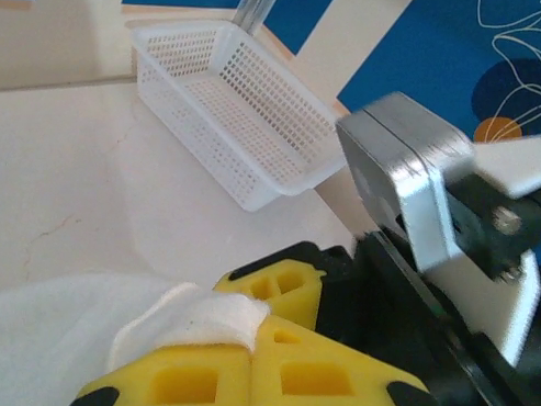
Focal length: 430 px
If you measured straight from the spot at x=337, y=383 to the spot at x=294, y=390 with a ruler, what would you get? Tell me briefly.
0.7 cm
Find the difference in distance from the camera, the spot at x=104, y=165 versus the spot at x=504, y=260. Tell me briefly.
About 44.9 cm further away.
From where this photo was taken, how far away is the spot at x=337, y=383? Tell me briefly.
Depth: 7.3 cm.
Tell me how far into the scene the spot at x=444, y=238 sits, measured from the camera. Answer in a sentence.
The camera is 12.3 cm from the spot at x=444, y=238.
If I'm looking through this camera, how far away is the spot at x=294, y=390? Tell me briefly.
7.4 cm.
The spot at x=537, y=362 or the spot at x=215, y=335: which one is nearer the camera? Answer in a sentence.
The spot at x=215, y=335 is closer.
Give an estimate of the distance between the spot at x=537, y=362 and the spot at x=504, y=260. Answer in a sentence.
They're about 5.9 cm apart.
